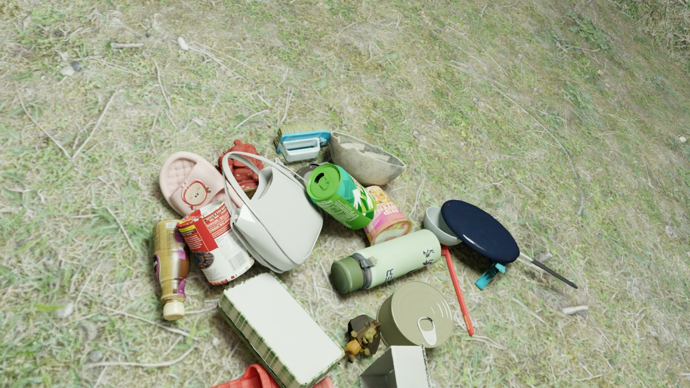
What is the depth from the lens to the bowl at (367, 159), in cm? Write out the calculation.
Edge pixels: (330, 133), (400, 173)
Physical size parallel to the image plane ~ 17.6 cm
Size in the image = sqrt((400 - 330)**2 + (173 - 133)**2) = 81 px
Focal length ~ 490 px
Distance = focal length * physical size / size in the image = 490 * 17.6 / 81 = 106.5 cm
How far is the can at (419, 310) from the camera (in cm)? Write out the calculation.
Edge pixels: (377, 314), (452, 314)
Physical size parallel to the image plane ~ 14.1 cm
Size in the image = 452 - 377 = 75 px
Distance = focal length * physical size / size in the image = 490 * 14.1 / 75 = 92.1 cm
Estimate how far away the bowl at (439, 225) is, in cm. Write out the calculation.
Edge pixels: (428, 207), (453, 245)
Physical size parallel to the image plane ~ 10.1 cm
Size in the image = sqrt((453 - 428)**2 + (245 - 207)**2) = 45 px
Distance = focal length * physical size / size in the image = 490 * 10.1 / 45 = 110.0 cm
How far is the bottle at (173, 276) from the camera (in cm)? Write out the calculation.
Edge pixels: (168, 219), (174, 320)
Physical size parallel to the image plane ~ 16.8 cm
Size in the image = sqrt((174 - 168)**2 + (320 - 219)**2) = 101 px
Distance = focal length * physical size / size in the image = 490 * 16.8 / 101 = 81.5 cm
